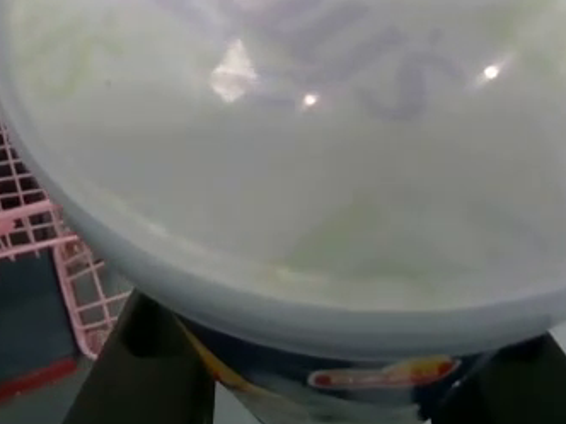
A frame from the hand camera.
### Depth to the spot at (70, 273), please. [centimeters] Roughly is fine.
108

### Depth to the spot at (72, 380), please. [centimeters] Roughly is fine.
109

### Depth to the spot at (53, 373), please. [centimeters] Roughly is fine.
101

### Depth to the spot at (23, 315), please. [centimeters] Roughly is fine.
103

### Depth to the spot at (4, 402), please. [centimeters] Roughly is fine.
106

